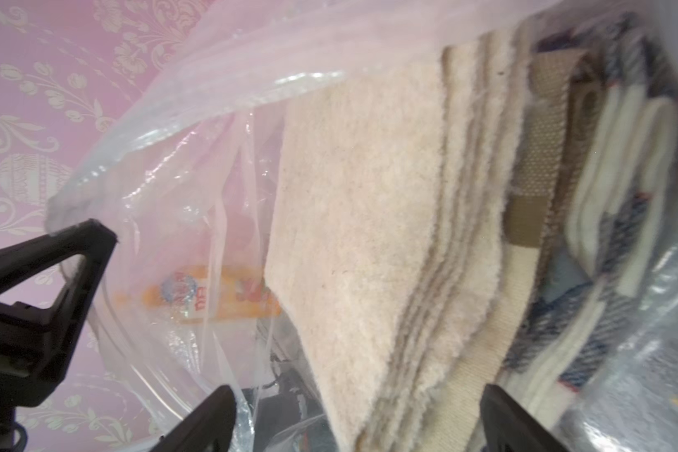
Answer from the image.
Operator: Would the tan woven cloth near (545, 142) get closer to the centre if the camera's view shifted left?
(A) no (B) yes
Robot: A
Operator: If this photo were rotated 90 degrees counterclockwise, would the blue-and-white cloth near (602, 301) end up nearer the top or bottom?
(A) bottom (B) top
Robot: B
